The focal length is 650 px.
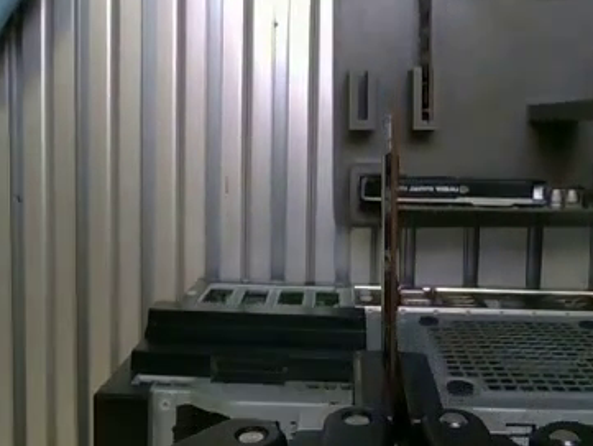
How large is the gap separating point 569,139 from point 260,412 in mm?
250

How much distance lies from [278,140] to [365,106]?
0.057 meters

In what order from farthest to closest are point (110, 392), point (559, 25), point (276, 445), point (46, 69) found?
point (46, 69), point (559, 25), point (110, 392), point (276, 445)

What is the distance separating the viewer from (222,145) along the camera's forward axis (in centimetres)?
39.1

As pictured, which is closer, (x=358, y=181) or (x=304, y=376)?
(x=304, y=376)

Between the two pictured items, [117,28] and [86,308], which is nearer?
[117,28]

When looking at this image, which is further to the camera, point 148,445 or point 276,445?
point 148,445

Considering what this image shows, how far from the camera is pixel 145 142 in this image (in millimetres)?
393

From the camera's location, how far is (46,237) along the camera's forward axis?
15.98 inches

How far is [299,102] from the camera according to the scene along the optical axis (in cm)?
38.4

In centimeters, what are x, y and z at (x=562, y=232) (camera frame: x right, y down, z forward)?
(16.4, 0.6, 38.9)

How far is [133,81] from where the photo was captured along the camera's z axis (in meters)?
0.388

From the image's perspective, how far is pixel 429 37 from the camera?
1.195 ft

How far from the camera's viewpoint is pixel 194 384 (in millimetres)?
247

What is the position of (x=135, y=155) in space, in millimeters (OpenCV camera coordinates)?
(-96, -41, 395)

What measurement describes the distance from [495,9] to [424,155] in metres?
0.095

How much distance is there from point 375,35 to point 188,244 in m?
0.168

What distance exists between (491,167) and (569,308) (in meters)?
0.091

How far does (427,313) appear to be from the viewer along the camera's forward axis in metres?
0.343

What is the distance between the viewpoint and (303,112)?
385mm

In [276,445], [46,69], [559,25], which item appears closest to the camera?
[276,445]

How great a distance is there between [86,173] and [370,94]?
6.97 inches

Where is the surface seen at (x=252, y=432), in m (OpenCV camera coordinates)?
(-0.007, 0.035, 0.115)
